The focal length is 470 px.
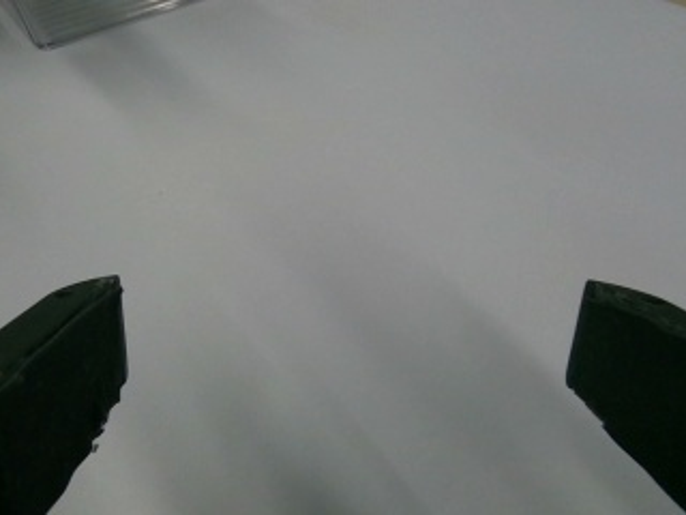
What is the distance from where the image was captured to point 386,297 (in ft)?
0.601

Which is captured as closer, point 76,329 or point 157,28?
point 76,329

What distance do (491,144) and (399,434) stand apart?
15.8 cm

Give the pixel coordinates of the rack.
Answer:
(91, 20)

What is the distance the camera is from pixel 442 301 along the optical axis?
184 millimetres

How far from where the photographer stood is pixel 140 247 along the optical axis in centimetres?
19.0

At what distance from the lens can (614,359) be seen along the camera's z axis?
0.084 m

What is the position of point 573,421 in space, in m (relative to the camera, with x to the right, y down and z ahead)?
(0.074, 0.053, 0.158)

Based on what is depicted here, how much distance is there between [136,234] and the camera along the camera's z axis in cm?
19.4

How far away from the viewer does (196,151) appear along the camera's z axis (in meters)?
0.230

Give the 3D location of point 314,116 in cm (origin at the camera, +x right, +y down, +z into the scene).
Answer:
(-1.6, -7.6, 25.2)

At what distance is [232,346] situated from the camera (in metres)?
0.166

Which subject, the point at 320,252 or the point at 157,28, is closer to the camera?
the point at 320,252

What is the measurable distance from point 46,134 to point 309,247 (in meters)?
0.160

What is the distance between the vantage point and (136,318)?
17.0 cm

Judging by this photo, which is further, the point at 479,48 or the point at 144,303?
the point at 479,48

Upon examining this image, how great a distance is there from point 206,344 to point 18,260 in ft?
0.306

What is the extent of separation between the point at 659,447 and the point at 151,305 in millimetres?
157
